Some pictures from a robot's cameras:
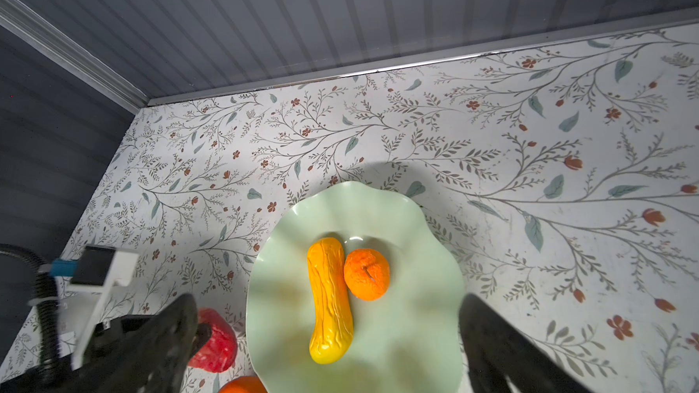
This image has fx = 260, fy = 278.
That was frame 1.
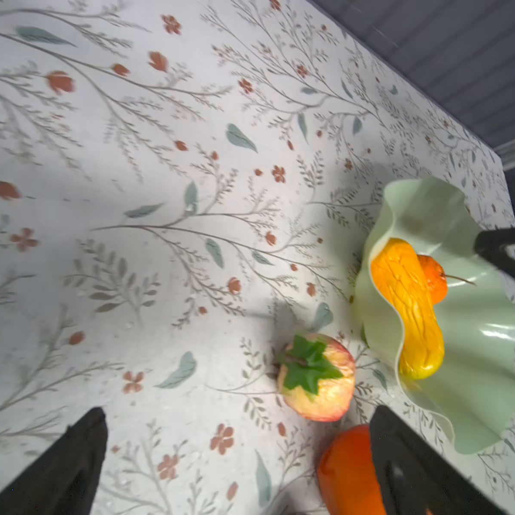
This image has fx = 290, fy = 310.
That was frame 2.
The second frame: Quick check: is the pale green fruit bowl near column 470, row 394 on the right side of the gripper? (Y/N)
Y.
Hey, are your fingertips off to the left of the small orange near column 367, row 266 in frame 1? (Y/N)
Y.
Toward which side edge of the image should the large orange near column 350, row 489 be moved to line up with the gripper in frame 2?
left
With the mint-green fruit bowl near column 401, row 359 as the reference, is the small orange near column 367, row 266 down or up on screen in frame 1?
up
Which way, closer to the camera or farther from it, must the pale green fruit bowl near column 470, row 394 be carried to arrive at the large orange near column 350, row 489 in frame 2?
closer
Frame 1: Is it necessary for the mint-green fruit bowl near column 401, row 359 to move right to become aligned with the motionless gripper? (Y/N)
N.
